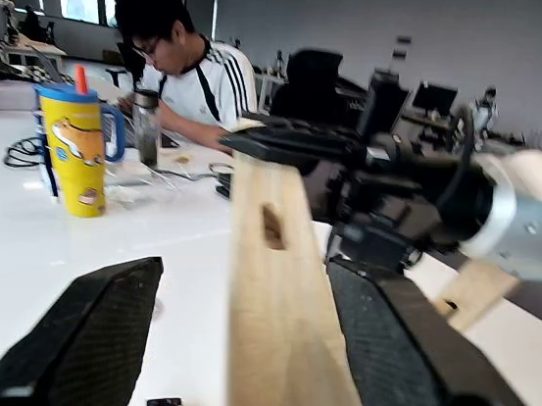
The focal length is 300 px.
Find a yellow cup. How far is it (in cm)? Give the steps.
Pixel: (72, 114)
Edges: (77, 92), (103, 212)
Span in pixels = √((103 − 77)² + (212 − 92)²) = 123 px
True span ≈ 21.0 cm
Distance from the camera = focal length × true span / span in pixels = 300 × 21.0 / 123 = 51.2 cm
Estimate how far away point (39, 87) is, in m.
0.457
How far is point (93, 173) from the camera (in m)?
0.532
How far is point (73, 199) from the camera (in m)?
0.547
